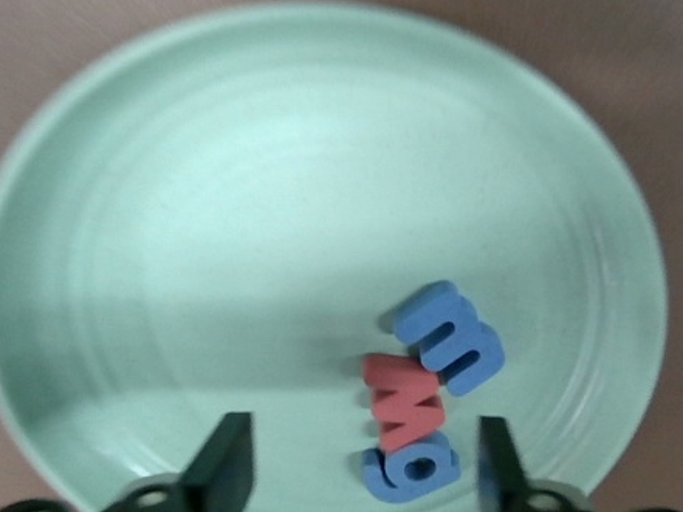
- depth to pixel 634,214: 16 centimetres
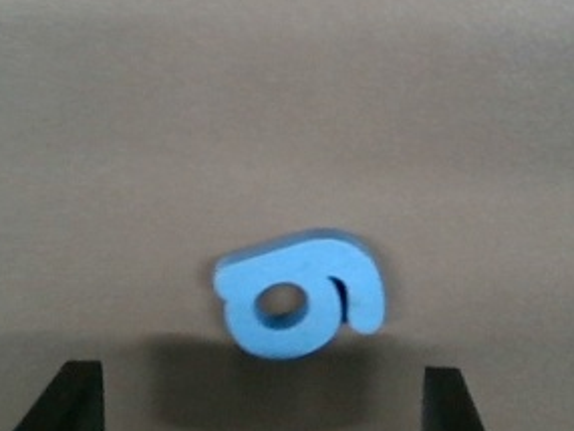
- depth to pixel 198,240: 17 centimetres
